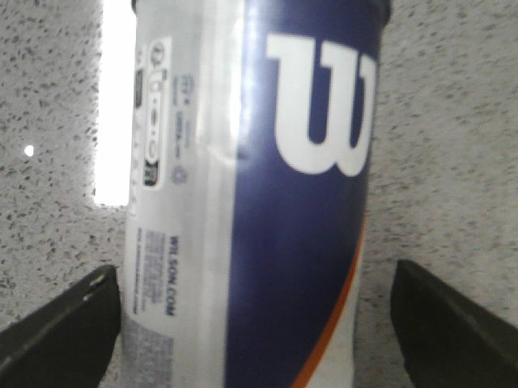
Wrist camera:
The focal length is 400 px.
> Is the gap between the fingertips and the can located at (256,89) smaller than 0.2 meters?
yes
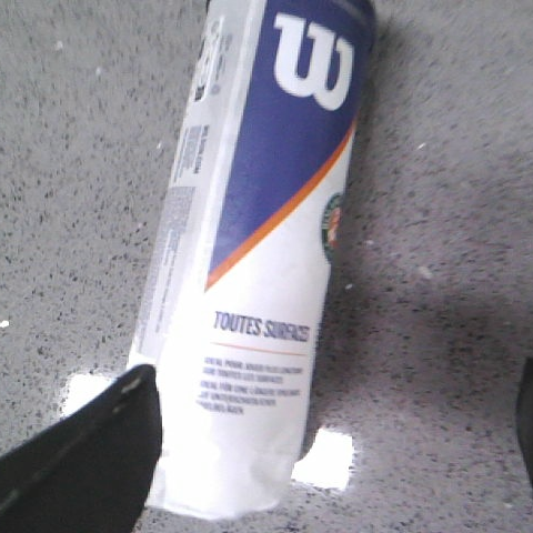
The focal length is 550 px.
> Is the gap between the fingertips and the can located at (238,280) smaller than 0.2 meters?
yes
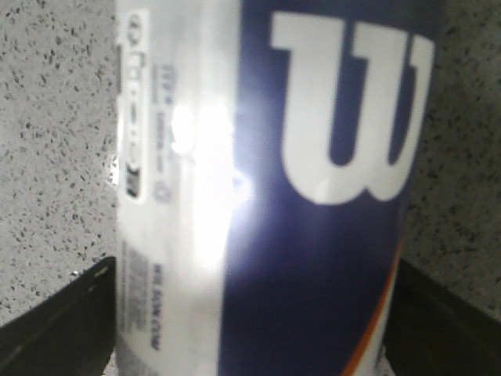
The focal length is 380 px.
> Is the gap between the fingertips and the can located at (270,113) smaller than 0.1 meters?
yes
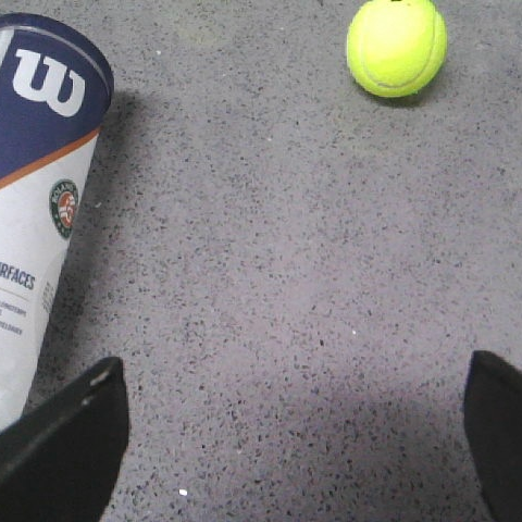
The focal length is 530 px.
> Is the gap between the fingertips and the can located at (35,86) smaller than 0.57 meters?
yes
